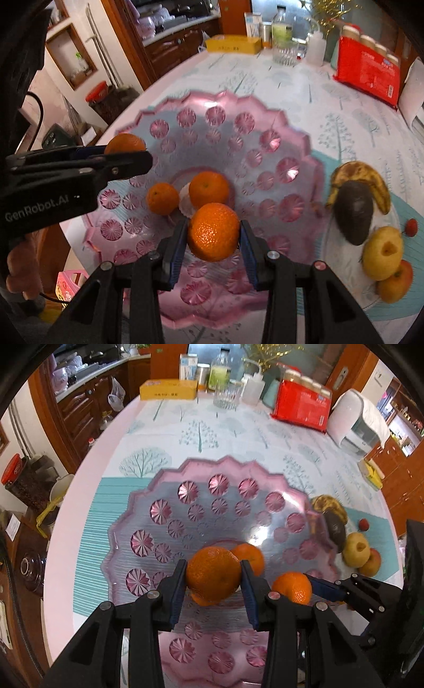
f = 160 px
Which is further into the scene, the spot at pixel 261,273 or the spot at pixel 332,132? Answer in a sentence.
Checking the spot at pixel 261,273 against the spot at pixel 332,132, the farther from the camera turns out to be the spot at pixel 332,132.
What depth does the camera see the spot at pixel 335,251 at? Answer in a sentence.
The z-distance from the camera to the spot at pixel 335,251 is 5.9 inches.
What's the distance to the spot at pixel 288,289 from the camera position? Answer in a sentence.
The camera's distance to the spot at pixel 288,289 comes out to 2.0 inches.
